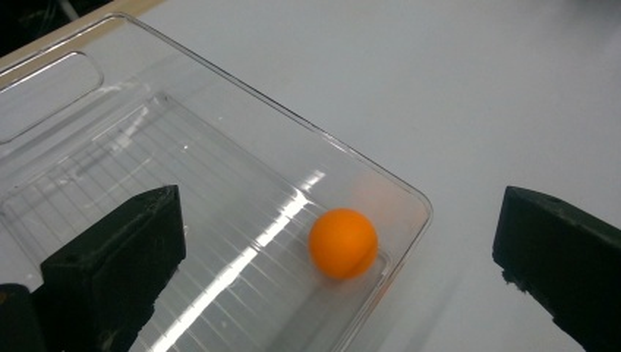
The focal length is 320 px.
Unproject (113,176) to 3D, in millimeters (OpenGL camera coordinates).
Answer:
(-155, 0, -249)

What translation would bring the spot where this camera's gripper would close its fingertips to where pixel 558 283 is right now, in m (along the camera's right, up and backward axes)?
(0.046, -0.017, 0.043)

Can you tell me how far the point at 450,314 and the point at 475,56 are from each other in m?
0.250

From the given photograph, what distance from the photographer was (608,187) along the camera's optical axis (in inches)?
9.24

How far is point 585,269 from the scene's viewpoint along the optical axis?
0.065m

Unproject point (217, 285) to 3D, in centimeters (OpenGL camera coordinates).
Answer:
(-6.0, -7.0, -20.3)

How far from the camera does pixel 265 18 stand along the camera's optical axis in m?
0.359

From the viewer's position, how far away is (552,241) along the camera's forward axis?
0.071m

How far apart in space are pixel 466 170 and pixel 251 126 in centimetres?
17.8

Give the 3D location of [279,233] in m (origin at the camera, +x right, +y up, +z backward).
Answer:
(-0.022, -0.040, -0.220)

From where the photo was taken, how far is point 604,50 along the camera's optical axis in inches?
12.34

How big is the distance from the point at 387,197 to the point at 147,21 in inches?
13.32

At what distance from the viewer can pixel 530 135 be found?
261 mm

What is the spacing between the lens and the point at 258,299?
0.646 ft

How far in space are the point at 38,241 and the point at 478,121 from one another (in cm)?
35.1

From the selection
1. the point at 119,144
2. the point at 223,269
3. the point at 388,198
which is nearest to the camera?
the point at 223,269

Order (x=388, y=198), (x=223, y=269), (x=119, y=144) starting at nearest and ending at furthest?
(x=223, y=269)
(x=388, y=198)
(x=119, y=144)

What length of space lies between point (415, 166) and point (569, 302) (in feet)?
0.606

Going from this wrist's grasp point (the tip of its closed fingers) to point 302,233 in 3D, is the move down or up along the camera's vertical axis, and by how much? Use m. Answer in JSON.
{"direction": "down", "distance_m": 0.032}

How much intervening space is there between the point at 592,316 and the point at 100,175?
0.293m

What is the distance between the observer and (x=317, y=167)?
0.250 m

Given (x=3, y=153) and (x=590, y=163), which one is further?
(x=3, y=153)

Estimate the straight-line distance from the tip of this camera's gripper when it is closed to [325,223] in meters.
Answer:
0.073

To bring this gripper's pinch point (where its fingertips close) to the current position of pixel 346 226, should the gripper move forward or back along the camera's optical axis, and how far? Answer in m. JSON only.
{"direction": "forward", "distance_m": 0.066}

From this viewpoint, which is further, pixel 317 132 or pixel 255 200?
pixel 317 132

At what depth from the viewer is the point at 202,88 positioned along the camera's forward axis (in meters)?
0.301

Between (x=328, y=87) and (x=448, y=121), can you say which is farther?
(x=328, y=87)
